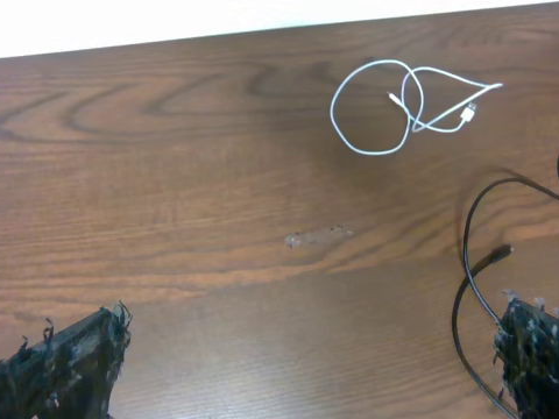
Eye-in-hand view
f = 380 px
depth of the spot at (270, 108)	50 centimetres
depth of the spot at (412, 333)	42 centimetres
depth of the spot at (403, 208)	46 centimetres
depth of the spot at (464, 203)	47 centimetres
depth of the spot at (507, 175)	48 centimetres
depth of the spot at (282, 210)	46 centimetres
